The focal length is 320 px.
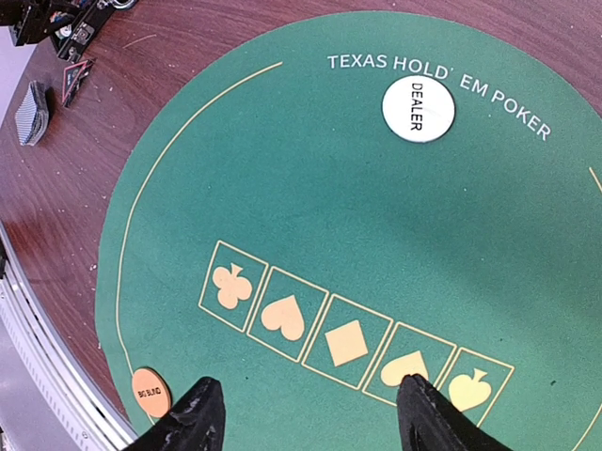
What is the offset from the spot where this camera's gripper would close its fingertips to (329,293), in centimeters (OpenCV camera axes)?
(1.4, -0.9, 11.0)

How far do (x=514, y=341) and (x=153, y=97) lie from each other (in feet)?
1.155

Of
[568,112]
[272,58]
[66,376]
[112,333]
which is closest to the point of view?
[568,112]

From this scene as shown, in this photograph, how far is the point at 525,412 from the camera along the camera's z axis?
155 millimetres

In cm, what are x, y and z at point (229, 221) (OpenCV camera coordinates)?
(-5.4, -0.1, 22.6)

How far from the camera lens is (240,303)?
22.0cm

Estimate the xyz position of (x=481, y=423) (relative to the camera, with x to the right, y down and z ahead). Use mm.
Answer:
(119, 136, 165)

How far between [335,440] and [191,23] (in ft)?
1.252

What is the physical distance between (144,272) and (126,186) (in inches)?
3.24

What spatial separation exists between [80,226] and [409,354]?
1.095 ft

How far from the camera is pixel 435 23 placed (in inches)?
7.47

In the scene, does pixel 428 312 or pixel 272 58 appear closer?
pixel 428 312

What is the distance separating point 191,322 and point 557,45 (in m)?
0.358

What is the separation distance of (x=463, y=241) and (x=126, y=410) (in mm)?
340

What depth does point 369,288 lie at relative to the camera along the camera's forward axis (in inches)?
7.66

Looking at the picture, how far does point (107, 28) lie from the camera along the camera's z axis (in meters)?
0.306

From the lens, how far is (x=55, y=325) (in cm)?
30.0

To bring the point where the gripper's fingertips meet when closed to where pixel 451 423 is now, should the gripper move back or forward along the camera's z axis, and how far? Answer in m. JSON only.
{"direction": "back", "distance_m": 0.031}

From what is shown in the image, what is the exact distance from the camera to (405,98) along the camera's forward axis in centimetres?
19.1

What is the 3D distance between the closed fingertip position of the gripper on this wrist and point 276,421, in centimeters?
15.0

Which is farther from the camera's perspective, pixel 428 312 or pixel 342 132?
pixel 342 132

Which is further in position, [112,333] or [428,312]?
[112,333]

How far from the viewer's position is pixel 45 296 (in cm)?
30.8

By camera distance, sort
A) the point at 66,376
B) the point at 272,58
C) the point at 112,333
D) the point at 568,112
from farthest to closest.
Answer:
1. the point at 66,376
2. the point at 112,333
3. the point at 272,58
4. the point at 568,112

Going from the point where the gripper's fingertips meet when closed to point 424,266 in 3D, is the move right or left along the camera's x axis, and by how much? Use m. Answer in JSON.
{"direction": "right", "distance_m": 0.071}

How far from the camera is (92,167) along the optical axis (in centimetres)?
28.5

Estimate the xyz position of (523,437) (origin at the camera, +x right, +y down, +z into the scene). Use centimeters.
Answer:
(15.4, 15.1, 15.3)
